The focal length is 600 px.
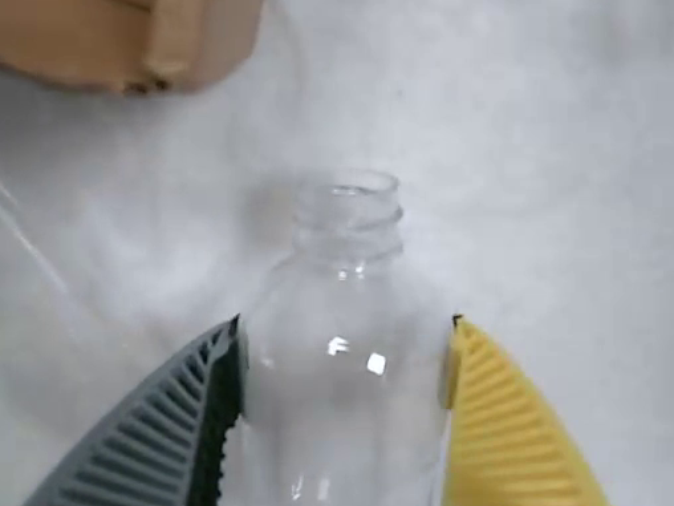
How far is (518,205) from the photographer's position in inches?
5.12

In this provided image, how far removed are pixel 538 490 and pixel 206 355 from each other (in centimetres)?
6.2

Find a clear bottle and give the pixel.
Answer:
(340, 422)

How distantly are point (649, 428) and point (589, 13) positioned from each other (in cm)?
9.9

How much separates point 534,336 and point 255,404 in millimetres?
66

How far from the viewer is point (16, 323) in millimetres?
139

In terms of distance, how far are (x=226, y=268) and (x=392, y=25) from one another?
0.062 m

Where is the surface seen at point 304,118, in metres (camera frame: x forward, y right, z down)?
(0.123, -0.007, -0.028)

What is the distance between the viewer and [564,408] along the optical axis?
0.148 metres

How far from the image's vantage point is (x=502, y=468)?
0.093m

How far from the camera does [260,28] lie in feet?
0.386

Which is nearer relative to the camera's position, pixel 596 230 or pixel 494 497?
pixel 494 497

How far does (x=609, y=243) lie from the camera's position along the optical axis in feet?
0.438

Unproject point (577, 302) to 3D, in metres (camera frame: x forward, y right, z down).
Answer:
(0.138, 0.054, 0.011)

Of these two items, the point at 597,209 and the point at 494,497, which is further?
the point at 597,209

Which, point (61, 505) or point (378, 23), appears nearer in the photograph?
point (61, 505)

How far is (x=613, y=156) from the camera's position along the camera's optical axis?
127 mm

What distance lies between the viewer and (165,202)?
129mm
